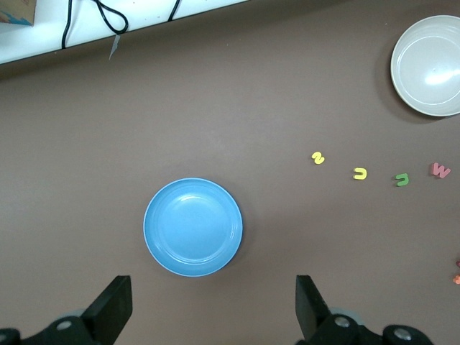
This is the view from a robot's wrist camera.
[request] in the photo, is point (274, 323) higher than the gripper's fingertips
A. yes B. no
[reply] B. no
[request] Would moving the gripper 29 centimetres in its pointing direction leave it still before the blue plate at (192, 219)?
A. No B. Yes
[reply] B. Yes
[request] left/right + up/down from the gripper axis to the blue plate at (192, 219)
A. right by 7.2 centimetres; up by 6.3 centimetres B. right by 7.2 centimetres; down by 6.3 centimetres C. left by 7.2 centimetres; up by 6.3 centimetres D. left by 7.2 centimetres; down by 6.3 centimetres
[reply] D. left by 7.2 centimetres; down by 6.3 centimetres
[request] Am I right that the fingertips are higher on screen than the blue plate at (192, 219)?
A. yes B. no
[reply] B. no
